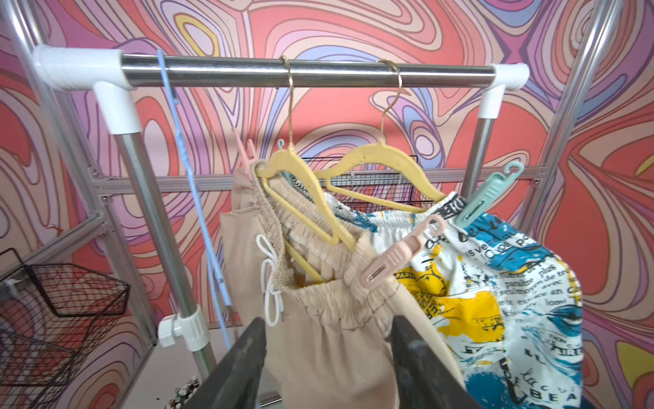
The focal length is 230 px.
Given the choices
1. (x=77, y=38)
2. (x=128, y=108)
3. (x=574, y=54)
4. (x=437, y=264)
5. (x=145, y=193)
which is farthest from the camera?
(x=574, y=54)

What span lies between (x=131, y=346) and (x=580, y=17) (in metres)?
1.408

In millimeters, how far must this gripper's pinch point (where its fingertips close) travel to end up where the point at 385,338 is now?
105

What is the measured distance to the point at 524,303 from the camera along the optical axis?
22.2 cm

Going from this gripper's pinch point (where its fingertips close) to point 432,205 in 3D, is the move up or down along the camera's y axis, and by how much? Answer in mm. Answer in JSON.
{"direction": "up", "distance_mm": 46}

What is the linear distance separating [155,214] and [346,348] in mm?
220

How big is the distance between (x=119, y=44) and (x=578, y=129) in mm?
1098

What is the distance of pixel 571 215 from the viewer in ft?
2.033

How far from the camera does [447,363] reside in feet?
0.526

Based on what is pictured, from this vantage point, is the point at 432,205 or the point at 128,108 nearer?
the point at 128,108

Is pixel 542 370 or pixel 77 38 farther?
pixel 77 38

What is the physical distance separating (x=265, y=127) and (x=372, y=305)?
0.497 meters

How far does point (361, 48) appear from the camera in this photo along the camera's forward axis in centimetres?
53.4

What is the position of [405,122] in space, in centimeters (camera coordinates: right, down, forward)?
(20.4, -19.5, 60.6)

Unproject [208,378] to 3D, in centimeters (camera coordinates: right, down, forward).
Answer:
(-3.3, 4.6, 6.4)

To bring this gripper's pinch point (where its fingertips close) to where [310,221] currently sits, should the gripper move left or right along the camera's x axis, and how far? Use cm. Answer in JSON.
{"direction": "left", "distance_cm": 2.1}

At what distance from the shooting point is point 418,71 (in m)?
0.245

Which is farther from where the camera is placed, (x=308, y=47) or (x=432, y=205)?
(x=308, y=47)

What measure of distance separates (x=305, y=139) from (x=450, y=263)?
1.452 ft

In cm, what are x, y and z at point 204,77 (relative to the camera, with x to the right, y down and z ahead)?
(-10.3, -9.6, 19.0)

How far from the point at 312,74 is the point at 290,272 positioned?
21.0cm

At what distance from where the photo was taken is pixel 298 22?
50.0 cm

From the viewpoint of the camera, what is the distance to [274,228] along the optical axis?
11.31 inches

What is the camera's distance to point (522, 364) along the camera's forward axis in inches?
9.70

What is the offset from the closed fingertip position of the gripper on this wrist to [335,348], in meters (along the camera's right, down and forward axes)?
(0.007, 0.085, 0.129)

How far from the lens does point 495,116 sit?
29.3 centimetres

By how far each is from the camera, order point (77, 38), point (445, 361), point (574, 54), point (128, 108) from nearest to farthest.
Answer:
point (445, 361) < point (128, 108) < point (77, 38) < point (574, 54)
